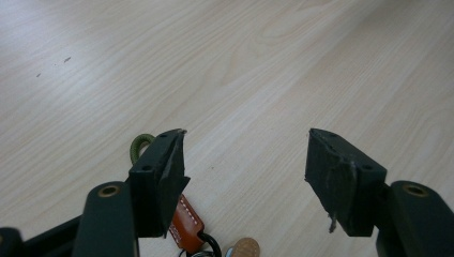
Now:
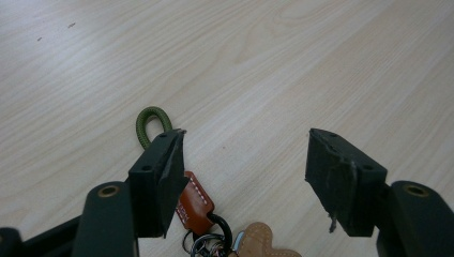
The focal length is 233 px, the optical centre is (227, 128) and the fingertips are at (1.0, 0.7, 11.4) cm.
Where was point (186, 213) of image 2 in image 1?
[179, 233]
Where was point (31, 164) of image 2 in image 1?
[36, 195]
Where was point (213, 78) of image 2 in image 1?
[200, 101]
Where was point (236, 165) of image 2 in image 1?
[224, 184]
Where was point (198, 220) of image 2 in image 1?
[190, 239]
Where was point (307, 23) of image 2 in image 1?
[288, 40]
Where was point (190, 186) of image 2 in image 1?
[181, 209]
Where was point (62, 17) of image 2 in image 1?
[59, 52]
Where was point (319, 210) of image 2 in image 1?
[305, 222]
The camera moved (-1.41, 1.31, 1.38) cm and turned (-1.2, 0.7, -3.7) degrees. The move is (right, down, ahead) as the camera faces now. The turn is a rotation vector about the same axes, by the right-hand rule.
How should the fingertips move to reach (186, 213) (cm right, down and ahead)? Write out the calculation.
Match in image 1: (179, 233)
Lens distortion: small
Without the rotation = (179, 233) rotated by (1.2, -0.7, 3.7) degrees = (170, 224)
Disparity in x = 170 − 186 = -16 px
Pixels from centre = 170 − 227 = -57 px
Depth = (focal length × move right − pixels from centre × move ahead) / disparity = (233 × (-1.41) − (-57) × 1.38) / (-16) = (-328.53 − (-78.66)) / (-16) = -249.87 / (-16) = 15.6 cm
Right of the camera = (x − centre x) × depth / focal length = (186 − 227) × 15.6 / 233 = -2.7 cm
Down from the camera = (y − centre y) × depth / focal length = (213 − 128) × 15.6 / 233 = 5.7 cm
From the fingertips = (right, down, depth) − fingertips = (-2.7, 5.7, 15.6) − (1.0, 0.7, 11.4) = (-3.7, 5.0, 4.2) cm
Between the fingers? no
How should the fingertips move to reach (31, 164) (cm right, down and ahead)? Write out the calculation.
Match in image 1: (36, 195)
Lens distortion: small
Without the rotation = (36, 195) rotated by (1.2, -0.7, 3.7) degrees = (28, 178)
Disparity in y = 178 − 164 = 14 px
Pixels from centre = 178 − 128 = 50 px
Depth = (focal length × move down − pixels from centre × move ahead) / disparity = (233 × 1.31 − 50 × 1.38) / 14 = (305.23 − 69) / 14 = 236.23 / 14 = 16.9 cm
Right of the camera = (x − centre x) × depth / focal length = (31 − 227) × 16.9 / 233 = -14.2 cm
Down from the camera = (y − centre y) × depth / focal length = (164 − 128) × 16.9 / 233 = 2.6 cm
From the fingertips = (right, down, depth) − fingertips = (-14.2, 2.6, 16.9) − (1.0, 0.7, 11.4) = (-15.2, 1.9, 5.5) cm
Between the fingers? no
